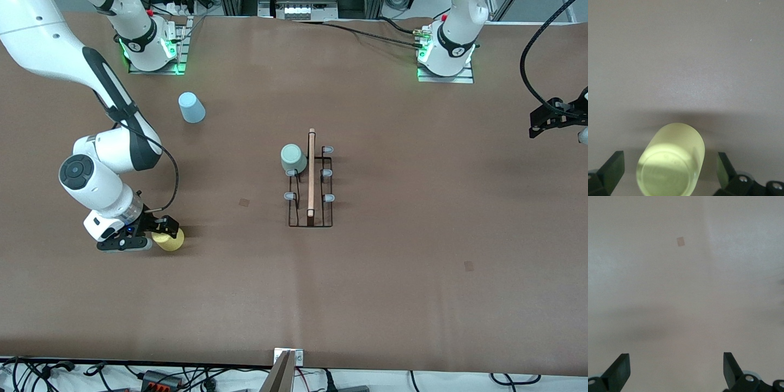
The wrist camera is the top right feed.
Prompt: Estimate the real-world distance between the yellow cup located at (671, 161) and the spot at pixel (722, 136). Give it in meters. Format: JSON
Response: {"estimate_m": 0.102}

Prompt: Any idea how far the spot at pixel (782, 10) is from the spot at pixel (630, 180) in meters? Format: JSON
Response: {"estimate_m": 0.321}

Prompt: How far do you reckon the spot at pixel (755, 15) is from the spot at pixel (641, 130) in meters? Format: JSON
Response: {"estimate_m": 0.228}

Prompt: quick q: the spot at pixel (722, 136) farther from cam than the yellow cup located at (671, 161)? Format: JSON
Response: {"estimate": true}

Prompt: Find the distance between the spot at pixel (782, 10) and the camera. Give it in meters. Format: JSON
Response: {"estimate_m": 0.219}

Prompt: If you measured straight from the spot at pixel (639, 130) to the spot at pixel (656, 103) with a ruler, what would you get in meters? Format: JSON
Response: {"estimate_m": 0.046}

